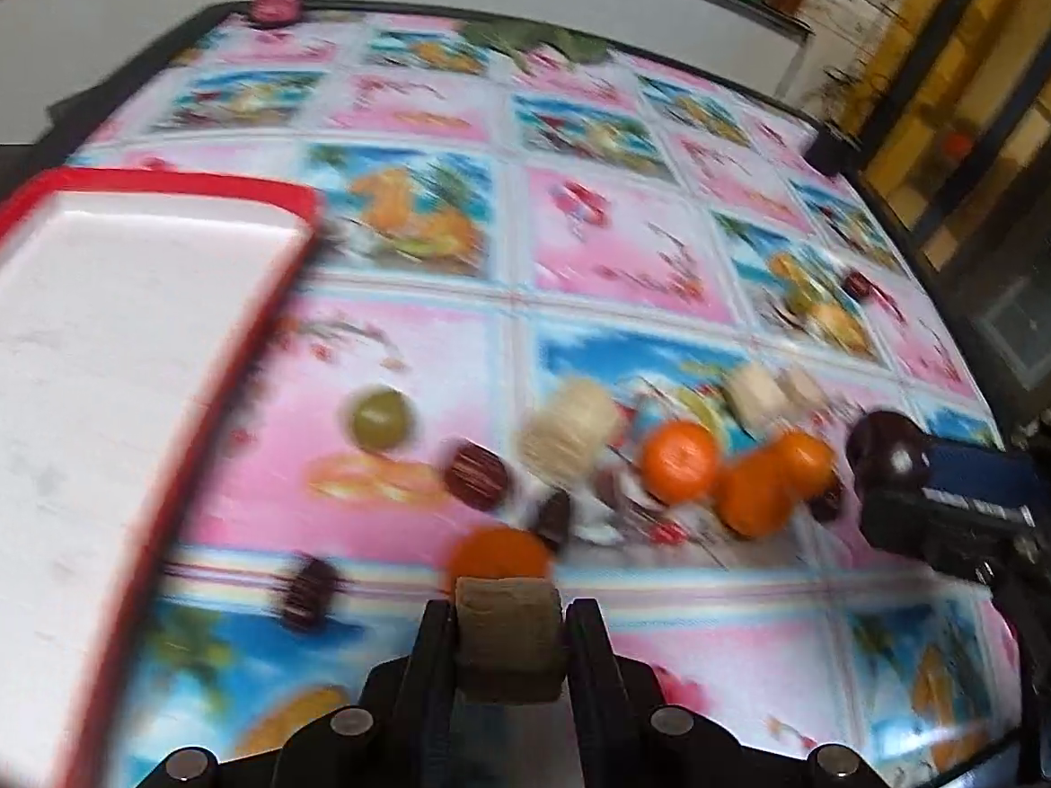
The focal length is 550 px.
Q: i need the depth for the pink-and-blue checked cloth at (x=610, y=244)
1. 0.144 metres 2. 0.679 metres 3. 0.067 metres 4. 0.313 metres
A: 4.
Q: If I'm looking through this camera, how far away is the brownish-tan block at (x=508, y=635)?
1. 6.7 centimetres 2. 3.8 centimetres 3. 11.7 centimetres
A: 3.
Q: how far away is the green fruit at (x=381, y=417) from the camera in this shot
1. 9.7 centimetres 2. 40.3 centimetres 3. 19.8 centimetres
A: 3.
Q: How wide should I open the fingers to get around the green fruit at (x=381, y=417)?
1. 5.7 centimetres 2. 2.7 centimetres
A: 2.
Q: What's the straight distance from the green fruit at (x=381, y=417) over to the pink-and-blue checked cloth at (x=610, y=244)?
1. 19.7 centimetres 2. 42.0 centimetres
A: 1.
